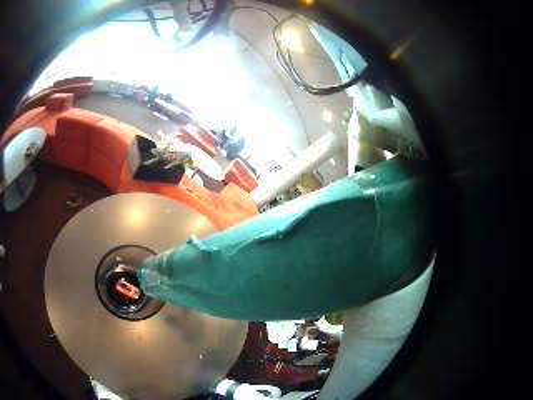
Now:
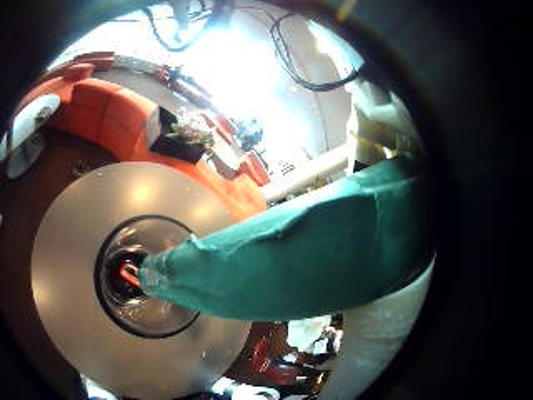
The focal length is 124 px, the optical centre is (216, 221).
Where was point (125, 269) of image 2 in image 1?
[121, 285]
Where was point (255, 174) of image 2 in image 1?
[242, 181]
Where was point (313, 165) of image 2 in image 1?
[299, 162]
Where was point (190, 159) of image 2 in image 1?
[172, 181]
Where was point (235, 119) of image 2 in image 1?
[216, 130]
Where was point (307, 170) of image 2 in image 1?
[293, 168]
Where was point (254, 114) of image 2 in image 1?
[234, 123]
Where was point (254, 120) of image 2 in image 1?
[234, 129]
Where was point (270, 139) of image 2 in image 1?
[254, 144]
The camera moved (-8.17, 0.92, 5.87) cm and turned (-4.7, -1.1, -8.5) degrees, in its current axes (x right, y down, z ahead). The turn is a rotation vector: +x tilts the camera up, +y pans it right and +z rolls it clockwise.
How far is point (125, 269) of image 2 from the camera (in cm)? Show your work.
Same point in image 1: (121, 285)
Lens distortion: too large to triangulate
Estimated depth ≈ 20.1 cm
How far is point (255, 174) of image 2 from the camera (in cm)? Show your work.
Same point in image 1: (242, 181)
Lens distortion: small
Without the rotation = (242, 181) rotated by (4.7, 1.1, 8.5) degrees = (252, 174)
Disparity in x = 252 − 255 = -3 px, too small to triangulate
Estimated depth ≈ 305.2 cm
